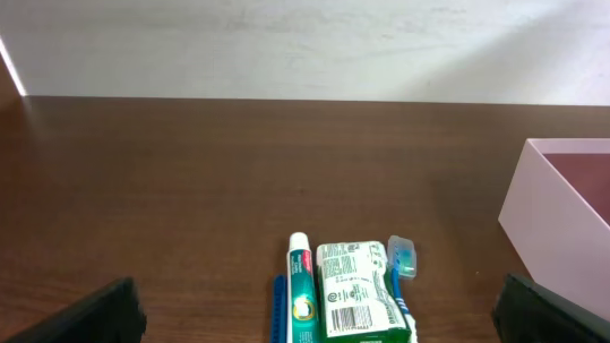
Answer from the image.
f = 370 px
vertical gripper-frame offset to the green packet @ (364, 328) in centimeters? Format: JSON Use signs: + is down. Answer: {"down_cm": 12.5}
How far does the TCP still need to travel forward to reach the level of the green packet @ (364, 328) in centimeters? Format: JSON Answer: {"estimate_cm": 9.4}
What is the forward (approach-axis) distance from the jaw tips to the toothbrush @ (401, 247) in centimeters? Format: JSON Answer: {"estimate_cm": 18.6}
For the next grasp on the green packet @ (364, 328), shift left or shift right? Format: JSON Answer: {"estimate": "right"}
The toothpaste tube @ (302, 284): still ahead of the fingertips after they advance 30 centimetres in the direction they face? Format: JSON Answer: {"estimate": false}
